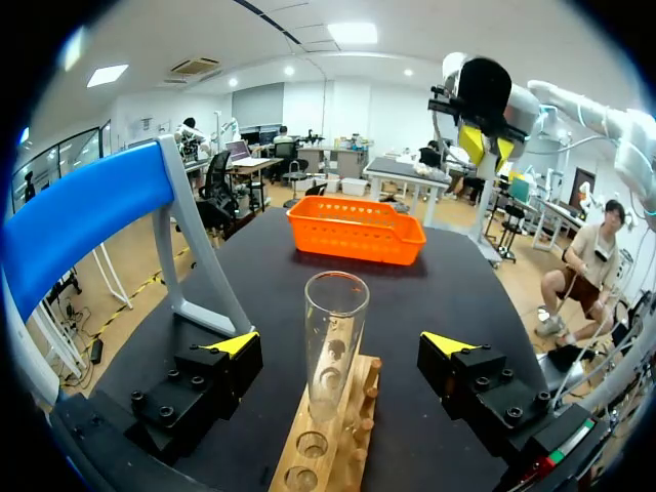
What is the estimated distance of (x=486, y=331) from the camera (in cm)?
29.6

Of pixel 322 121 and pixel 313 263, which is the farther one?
pixel 322 121

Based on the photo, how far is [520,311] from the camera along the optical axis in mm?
1354

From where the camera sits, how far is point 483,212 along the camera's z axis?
197.3cm

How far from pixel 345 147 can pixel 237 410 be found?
408.6cm

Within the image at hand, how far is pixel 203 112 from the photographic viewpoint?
372.3 cm

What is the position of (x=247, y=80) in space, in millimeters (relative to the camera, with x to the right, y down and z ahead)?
(-2096, -4061, 3458)

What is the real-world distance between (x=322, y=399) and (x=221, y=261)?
41.1cm

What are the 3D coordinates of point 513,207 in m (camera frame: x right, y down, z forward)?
(2.197, -0.613, 2.039)

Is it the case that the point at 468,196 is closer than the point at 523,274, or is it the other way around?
the point at 523,274

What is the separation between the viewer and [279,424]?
0.582 ft

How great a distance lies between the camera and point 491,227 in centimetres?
294.9

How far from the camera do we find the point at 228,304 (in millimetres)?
239

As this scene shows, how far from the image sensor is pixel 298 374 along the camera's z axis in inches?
9.36

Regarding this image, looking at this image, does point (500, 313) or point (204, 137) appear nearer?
point (500, 313)

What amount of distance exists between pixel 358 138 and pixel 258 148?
2.385m

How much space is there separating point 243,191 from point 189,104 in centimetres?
354.2

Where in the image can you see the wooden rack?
(344, 431)

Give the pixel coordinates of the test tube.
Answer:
[334, 338]
